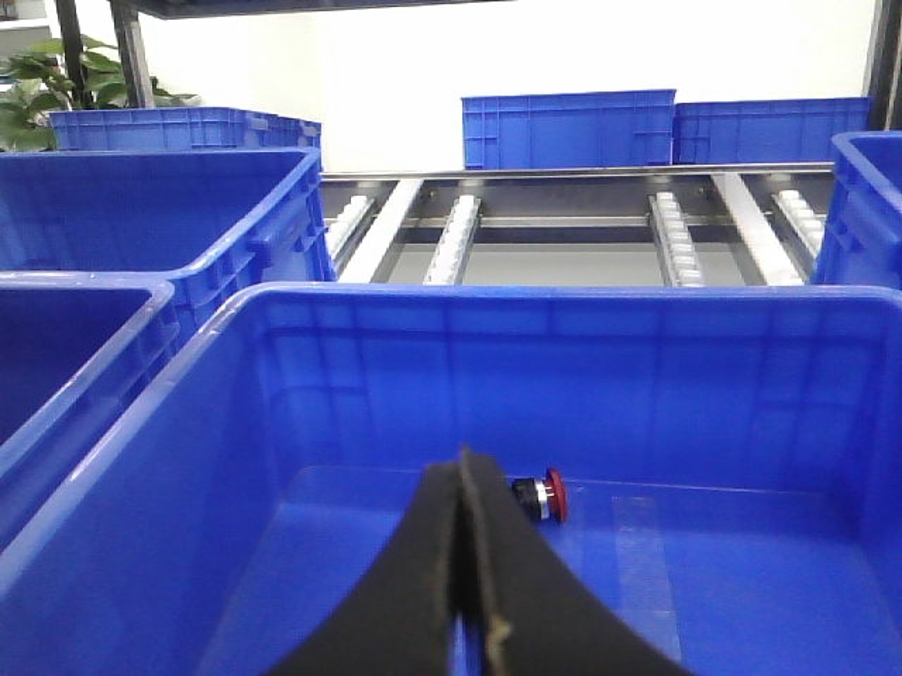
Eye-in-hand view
> how far ahead of the gripper tips is the blue bin at (x=719, y=428) along its axis
Reply in plain English.
About 12.9 in.
> Is the blue bin at (x=719, y=428) left or right of the gripper, and by how much? Reply in plain English.
About 7.2 in right, I think.
